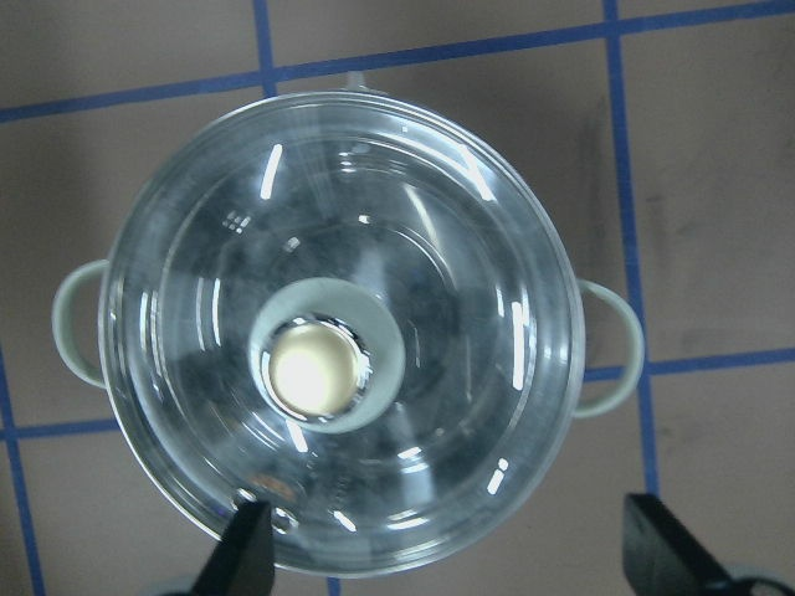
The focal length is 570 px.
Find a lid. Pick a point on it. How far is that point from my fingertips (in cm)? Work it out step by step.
Where the fingertips would meet: at (443, 510), depth ≈ 16.0 cm
Lid: at (393, 335), depth ≈ 27.9 cm
Ahead = object depth - fingertip depth = 27.9 - 16.0 = 11.9 cm
Right of the fingertips ≈ -1.7 cm
Down from the fingertips ≈ -4.0 cm
Straight-line distance = √(ahead² + right² + down²) = √(11.9² + (-1.7)² + (-4.0)²) = 12.7 cm
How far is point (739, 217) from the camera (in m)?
0.414
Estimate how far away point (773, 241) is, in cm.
41.4
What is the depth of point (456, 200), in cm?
31.6
